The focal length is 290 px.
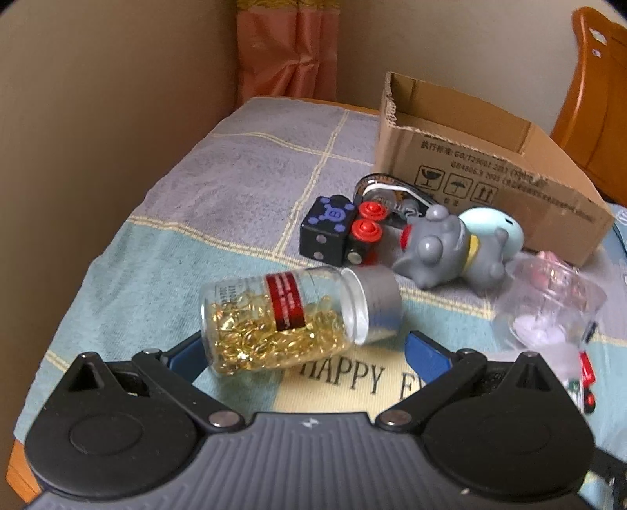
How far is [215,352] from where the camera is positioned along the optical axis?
0.116 metres

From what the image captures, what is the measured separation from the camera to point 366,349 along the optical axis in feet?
0.507

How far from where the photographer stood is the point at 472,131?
359mm

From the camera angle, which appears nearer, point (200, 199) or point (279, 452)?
point (279, 452)

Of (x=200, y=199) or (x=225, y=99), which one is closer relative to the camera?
(x=200, y=199)

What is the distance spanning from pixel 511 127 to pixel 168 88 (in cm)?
59.1

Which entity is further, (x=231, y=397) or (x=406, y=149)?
(x=406, y=149)

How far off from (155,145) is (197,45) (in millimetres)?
226

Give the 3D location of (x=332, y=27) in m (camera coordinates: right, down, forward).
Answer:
(0.054, -0.565, 0.530)

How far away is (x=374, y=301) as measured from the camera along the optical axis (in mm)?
128

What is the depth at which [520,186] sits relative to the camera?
176 millimetres

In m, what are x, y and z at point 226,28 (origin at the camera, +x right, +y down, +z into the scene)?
(-0.187, -0.520, 0.473)

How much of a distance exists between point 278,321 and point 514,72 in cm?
97.4

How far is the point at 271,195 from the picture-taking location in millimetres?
230

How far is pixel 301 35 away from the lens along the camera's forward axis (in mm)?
475

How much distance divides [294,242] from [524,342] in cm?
18.2

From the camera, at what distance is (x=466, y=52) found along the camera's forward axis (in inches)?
23.35

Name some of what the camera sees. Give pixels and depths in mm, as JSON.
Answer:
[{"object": "capsule bottle", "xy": [290, 318], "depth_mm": 121}]
